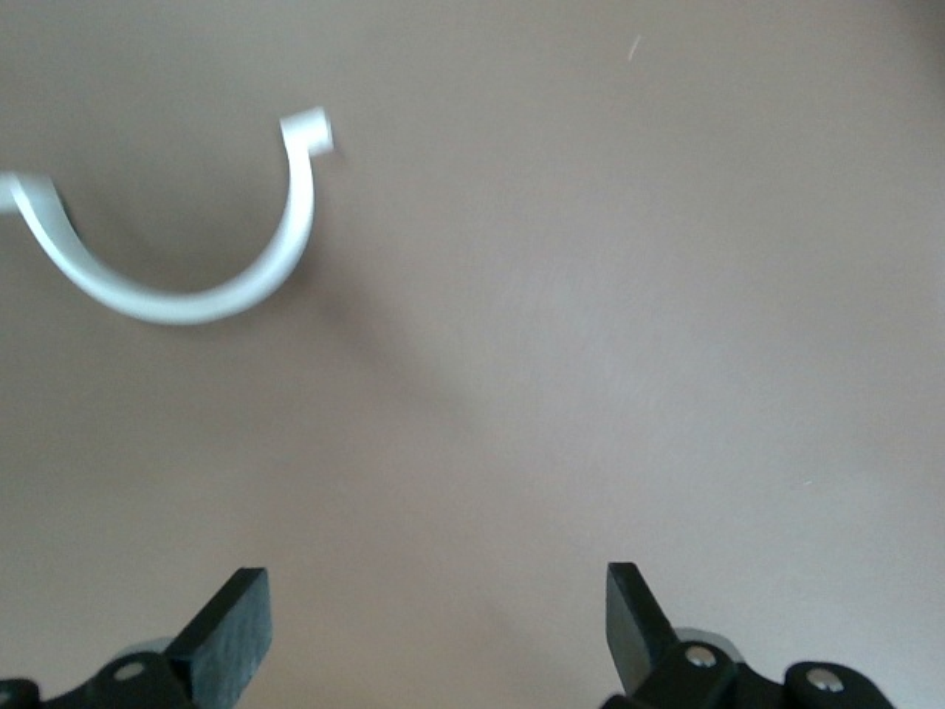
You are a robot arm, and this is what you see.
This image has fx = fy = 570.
[request] How far should you strafe to line up with the white curved plastic strip? (Unit: centimetres) Roughly is fine.
[reply] 25 centimetres left.
[request] Let me know the depth of the white curved plastic strip. (Unit: centimetres) Roughly is fine.
[reply] Around 33 centimetres.
